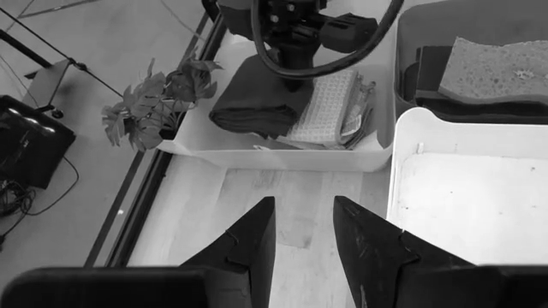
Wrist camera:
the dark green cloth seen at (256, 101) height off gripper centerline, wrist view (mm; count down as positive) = -5
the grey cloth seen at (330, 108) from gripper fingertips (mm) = 232
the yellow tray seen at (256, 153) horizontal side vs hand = left
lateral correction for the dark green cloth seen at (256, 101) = left
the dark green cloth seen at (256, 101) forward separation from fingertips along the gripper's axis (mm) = 236
